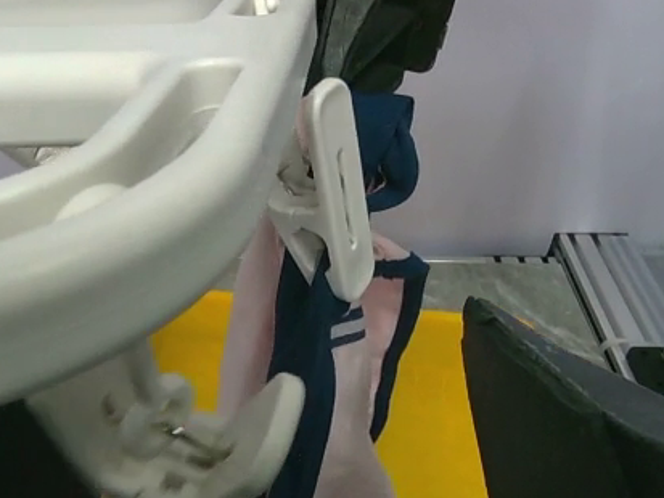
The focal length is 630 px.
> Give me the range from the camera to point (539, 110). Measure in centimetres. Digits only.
68.0
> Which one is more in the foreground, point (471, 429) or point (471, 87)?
point (471, 429)
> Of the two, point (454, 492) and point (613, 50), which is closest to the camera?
point (454, 492)
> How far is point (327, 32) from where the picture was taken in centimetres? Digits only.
15.9
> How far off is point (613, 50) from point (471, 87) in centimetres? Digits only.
14.7
